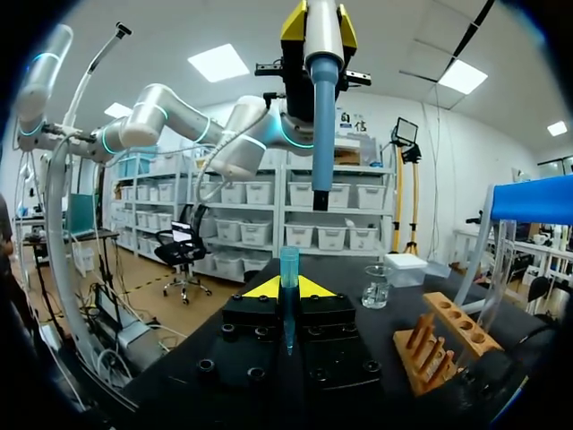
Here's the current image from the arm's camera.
<question>Estimate the distance between the camera and pixel 199,106. [feet]</question>
<answer>About 8.7 ft</answer>
<question>Compared with pixel 438,158, is pixel 161,210 farther from the camera?</question>
<answer>Yep</answer>
<question>Pixel 330,84 and pixel 178,135: which of them is farther from the lens?</question>
<answer>Pixel 178,135</answer>
<question>Is it the case that pixel 379,132 is closer to the camera than pixel 197,241?</question>
<answer>Nope</answer>
